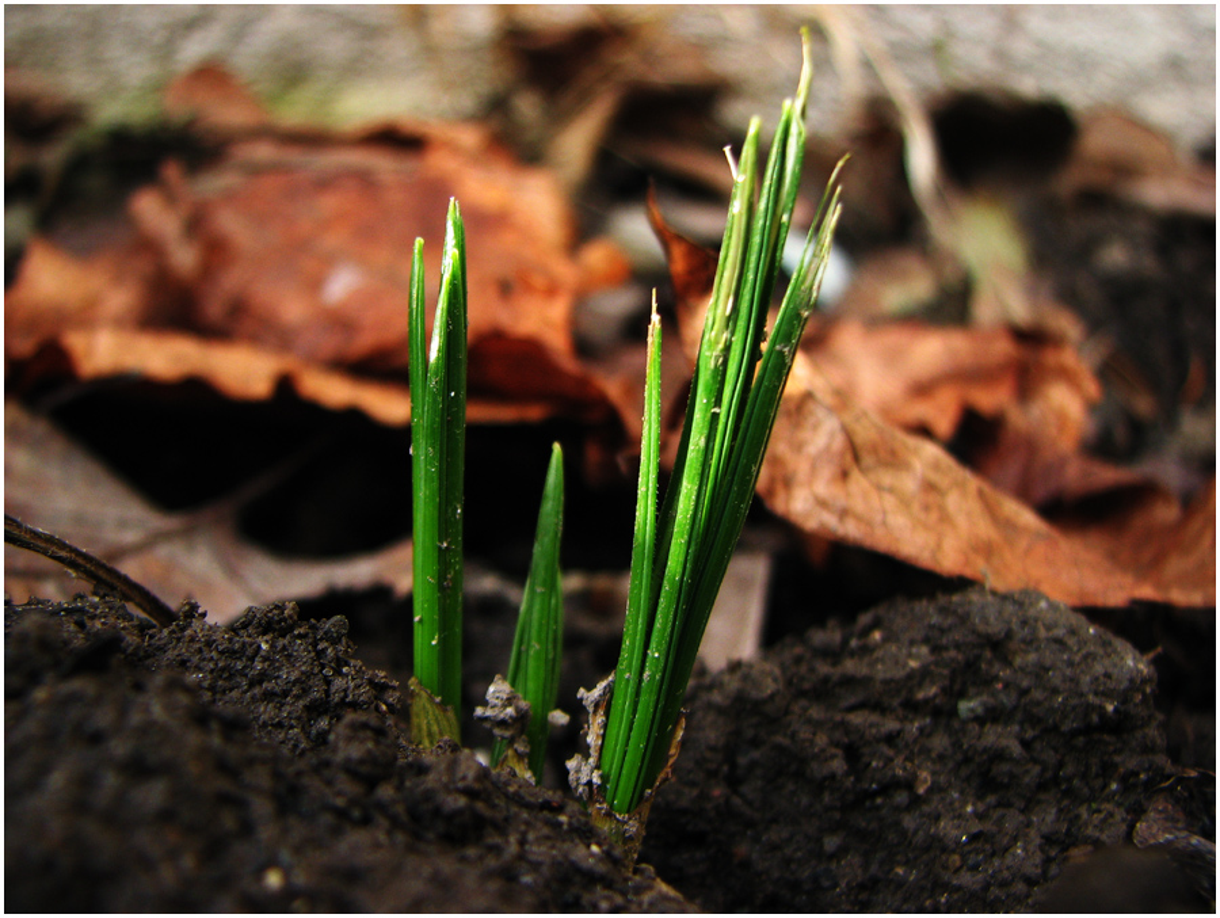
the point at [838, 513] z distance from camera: 12.0 centimetres.
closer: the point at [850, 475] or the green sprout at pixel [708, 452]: The green sprout at pixel [708, 452].
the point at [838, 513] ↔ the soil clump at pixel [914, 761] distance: 2.8 centimetres.
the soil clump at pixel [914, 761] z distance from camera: 10.6 centimetres.
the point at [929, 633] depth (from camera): 11.2 centimetres.
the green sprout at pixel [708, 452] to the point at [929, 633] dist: 3.9 centimetres.
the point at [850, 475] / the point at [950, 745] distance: 3.2 centimetres.
